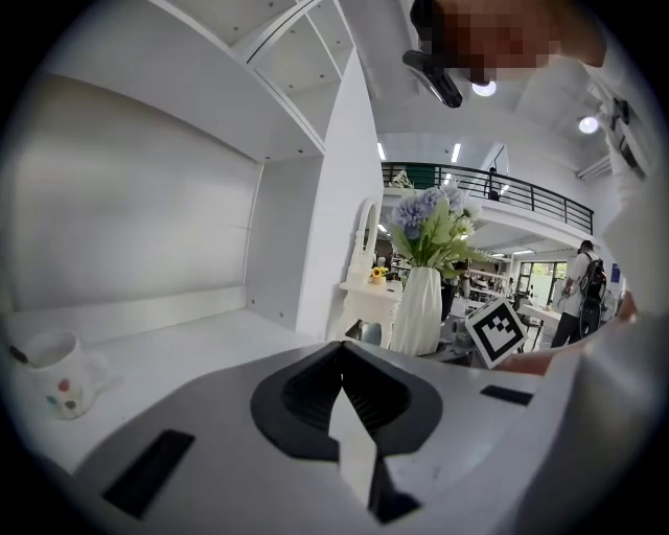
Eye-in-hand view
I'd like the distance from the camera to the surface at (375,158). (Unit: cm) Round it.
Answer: 158 centimeters from the camera.
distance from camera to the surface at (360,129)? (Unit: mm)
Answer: Close to 1060 millimeters.
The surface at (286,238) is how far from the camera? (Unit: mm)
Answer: Roughly 435 millimeters from the viewpoint.
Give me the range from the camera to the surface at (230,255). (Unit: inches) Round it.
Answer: 19 inches.
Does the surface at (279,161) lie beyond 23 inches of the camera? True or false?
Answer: false
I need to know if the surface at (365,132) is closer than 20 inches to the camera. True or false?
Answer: false
